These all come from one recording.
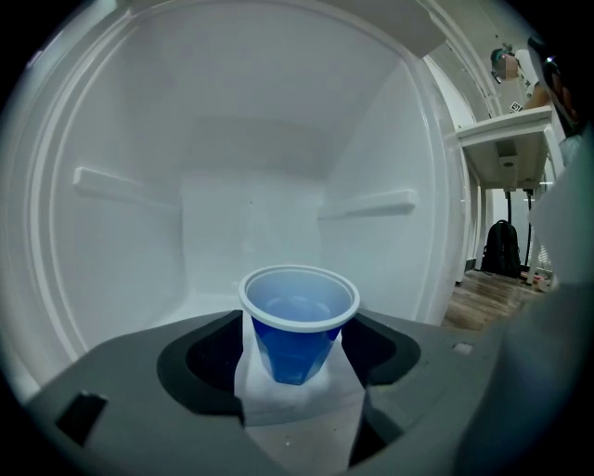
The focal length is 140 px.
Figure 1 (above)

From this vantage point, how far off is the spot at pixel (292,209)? roughly 195 mm
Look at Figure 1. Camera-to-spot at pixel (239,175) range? roughly 173 mm
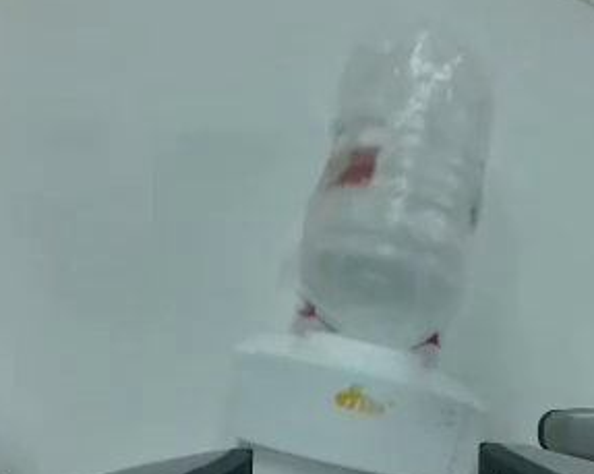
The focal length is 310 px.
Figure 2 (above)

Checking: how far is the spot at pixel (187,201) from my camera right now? roughly 712 mm
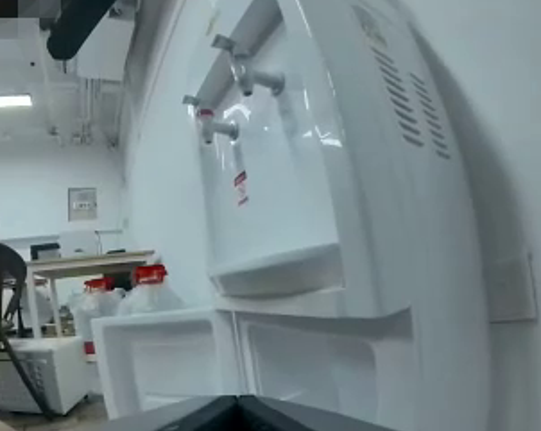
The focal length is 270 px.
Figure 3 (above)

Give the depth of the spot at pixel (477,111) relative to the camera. roughly 340 mm
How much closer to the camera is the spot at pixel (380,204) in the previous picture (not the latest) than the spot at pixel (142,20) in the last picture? 1965 mm
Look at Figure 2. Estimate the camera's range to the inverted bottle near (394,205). roughly 368 mm
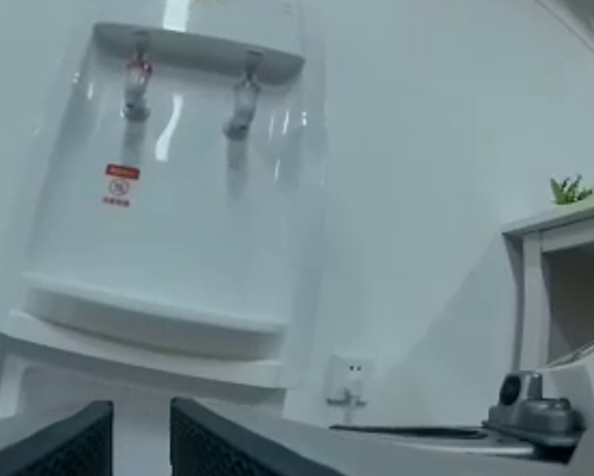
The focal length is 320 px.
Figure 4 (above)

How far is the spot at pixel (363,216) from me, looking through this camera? roughly 714 mm
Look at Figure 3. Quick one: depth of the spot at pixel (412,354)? roughly 179 mm
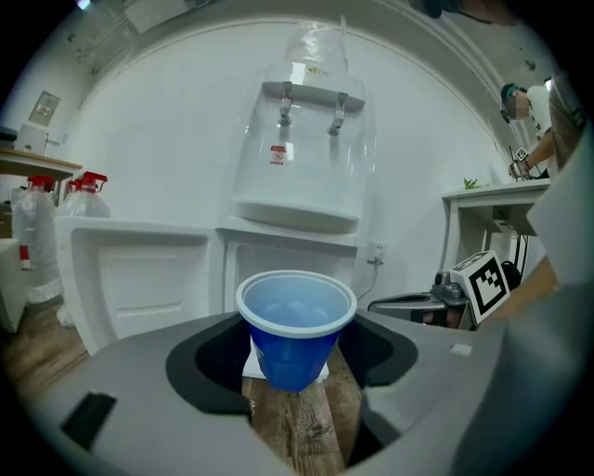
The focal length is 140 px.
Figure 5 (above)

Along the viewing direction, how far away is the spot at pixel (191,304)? roughly 248 mm
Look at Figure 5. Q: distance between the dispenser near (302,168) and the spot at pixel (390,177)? roughly 525 mm
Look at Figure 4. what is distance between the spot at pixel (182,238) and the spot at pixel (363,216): roughly 482 mm
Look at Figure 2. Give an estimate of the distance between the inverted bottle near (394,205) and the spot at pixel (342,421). roughly 257 mm
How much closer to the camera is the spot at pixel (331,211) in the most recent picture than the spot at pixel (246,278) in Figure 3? 34 mm
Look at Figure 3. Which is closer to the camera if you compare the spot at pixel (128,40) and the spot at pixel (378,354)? the spot at pixel (378,354)
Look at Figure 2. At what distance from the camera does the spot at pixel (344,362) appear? roughly 321 mm
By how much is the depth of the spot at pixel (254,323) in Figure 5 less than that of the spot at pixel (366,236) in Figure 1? 48 mm
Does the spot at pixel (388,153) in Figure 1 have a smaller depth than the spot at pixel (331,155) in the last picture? yes
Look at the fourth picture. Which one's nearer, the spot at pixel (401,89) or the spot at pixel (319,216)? the spot at pixel (319,216)
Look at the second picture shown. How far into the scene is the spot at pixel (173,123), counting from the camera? roughly 773 mm
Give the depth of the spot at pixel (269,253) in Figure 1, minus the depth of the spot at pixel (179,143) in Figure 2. -559 mm
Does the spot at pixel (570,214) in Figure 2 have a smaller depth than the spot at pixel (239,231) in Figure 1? no
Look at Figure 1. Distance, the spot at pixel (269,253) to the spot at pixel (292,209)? roughly 69 mm
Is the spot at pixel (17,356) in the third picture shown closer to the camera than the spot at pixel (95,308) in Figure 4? no
